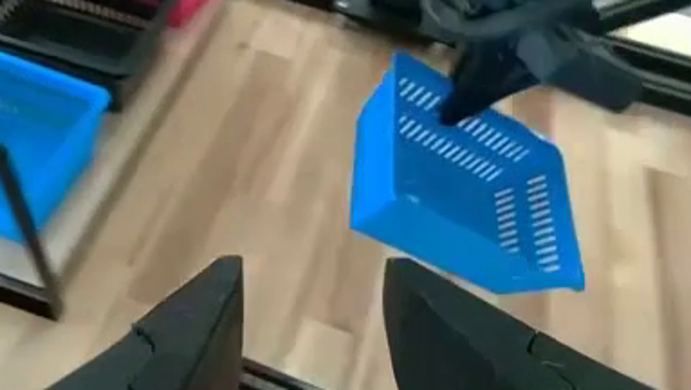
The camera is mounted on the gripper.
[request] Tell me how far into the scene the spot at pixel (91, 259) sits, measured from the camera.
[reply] The spot at pixel (91, 259) appears at a camera distance of 42 cm.
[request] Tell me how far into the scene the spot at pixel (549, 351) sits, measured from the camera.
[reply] The spot at pixel (549, 351) appears at a camera distance of 7 cm.
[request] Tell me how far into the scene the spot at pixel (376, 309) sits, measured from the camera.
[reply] The spot at pixel (376, 309) appears at a camera distance of 45 cm.
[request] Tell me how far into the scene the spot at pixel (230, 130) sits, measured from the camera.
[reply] The spot at pixel (230, 130) appears at a camera distance of 52 cm.
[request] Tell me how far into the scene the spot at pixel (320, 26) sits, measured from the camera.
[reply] The spot at pixel (320, 26) appears at a camera distance of 63 cm.
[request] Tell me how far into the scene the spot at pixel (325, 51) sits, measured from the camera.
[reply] The spot at pixel (325, 51) appears at a camera distance of 61 cm.
